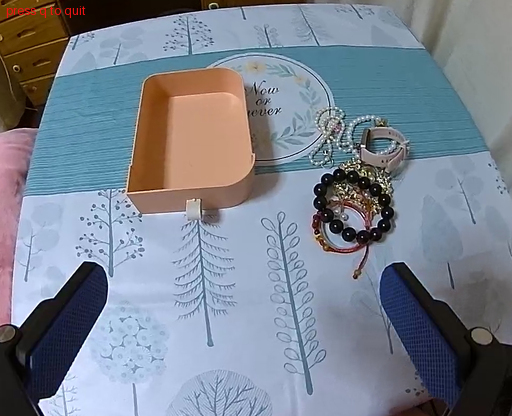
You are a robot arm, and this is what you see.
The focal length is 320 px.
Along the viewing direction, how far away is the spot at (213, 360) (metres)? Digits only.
0.286
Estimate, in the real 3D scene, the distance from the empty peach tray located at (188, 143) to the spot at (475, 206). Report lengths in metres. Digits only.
0.381
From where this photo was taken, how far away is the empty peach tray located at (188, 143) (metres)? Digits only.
0.385
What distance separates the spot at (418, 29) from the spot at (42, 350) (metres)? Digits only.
0.684
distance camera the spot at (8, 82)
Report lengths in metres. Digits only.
1.006
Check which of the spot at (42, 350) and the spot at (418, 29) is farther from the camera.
spot at (418, 29)
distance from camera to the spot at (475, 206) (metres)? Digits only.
0.355
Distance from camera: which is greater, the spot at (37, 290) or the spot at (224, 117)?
spot at (224, 117)
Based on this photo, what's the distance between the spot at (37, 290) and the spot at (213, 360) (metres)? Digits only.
0.215
